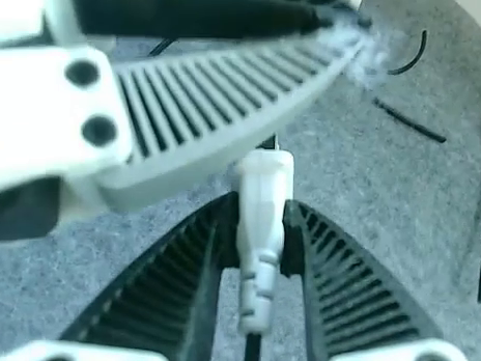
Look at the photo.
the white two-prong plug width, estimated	1 cm
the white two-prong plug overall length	4 cm
